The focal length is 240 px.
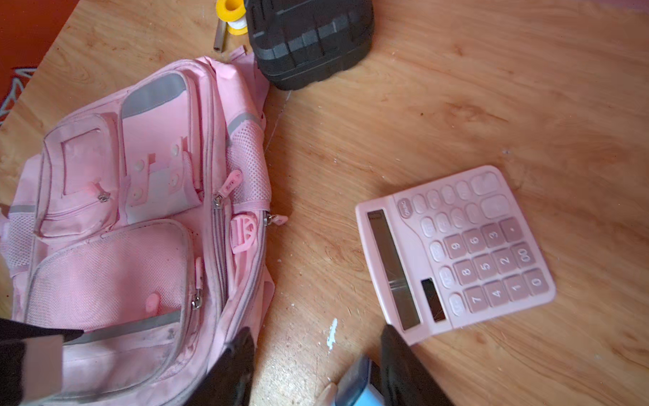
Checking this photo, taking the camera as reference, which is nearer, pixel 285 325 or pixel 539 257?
pixel 539 257

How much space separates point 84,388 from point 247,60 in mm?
369

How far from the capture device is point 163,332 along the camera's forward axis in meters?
0.216

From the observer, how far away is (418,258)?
0.737 feet

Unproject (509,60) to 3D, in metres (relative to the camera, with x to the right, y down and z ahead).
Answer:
(0.196, -0.142, 0.262)

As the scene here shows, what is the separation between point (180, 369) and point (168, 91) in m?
0.283

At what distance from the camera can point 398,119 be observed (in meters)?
0.276

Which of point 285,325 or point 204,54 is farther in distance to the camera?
point 204,54

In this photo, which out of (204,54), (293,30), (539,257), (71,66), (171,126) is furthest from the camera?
(71,66)

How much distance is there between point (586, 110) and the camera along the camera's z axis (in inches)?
9.35

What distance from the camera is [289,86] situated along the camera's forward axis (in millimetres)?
298

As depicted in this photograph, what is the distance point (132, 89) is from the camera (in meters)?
0.313

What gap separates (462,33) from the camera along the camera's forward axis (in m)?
0.279

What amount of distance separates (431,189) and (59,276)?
0.414 meters

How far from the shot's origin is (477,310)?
0.210 metres

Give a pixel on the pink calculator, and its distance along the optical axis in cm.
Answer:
(456, 249), 22.3 cm

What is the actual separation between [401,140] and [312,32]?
0.462 feet

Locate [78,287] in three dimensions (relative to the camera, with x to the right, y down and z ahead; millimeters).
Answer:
(-269, 86, 256)
